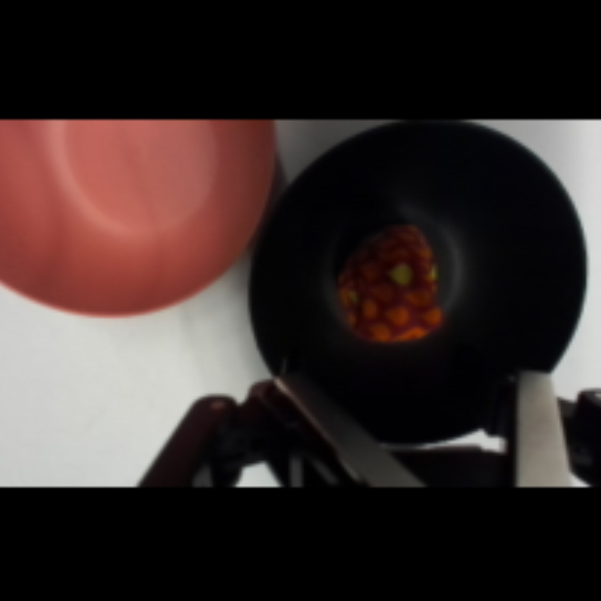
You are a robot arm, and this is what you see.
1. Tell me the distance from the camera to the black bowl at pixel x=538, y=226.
Depth: 186 mm.
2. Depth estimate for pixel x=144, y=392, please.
Close to 264 mm.
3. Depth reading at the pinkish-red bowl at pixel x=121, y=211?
I'd estimate 232 mm.
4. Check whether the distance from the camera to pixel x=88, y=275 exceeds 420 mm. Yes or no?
No.
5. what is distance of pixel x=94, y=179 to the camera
Looks like 227 mm.
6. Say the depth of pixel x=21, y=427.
About 273 mm from the camera.
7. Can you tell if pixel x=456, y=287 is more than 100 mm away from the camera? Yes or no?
Yes.
